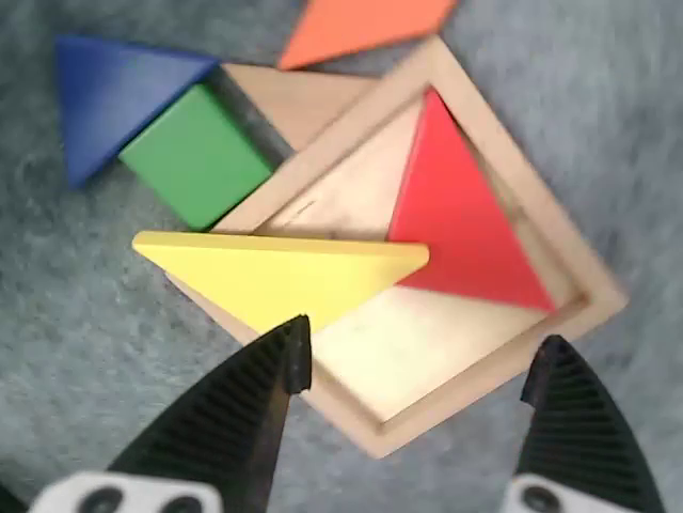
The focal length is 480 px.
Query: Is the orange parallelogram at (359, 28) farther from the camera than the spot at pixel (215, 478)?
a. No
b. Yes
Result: b
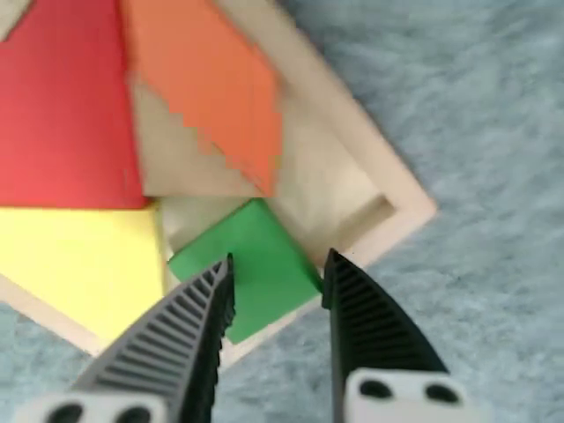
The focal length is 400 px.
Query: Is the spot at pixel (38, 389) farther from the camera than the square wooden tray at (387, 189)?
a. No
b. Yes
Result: b
